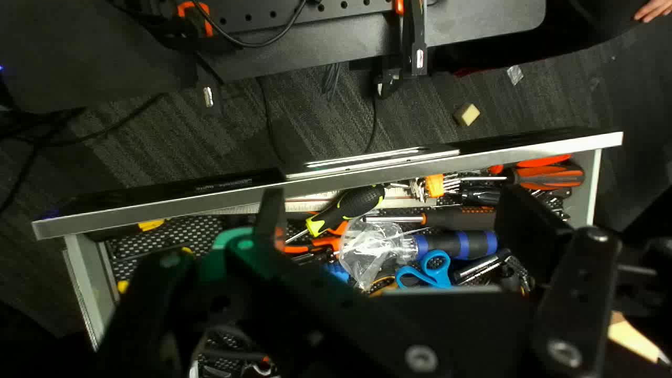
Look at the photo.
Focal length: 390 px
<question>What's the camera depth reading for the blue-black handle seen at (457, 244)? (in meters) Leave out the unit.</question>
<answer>0.524</answer>
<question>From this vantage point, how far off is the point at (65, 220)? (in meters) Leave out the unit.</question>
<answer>0.351</answer>
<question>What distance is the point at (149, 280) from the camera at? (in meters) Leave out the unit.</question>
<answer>0.097</answer>
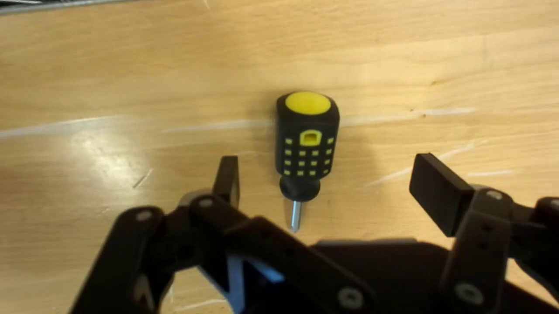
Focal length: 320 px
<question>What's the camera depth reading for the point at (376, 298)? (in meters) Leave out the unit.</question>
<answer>0.075</answer>
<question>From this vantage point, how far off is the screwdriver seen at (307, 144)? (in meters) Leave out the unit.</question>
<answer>0.174</answer>
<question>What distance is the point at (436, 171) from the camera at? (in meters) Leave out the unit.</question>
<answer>0.141</answer>
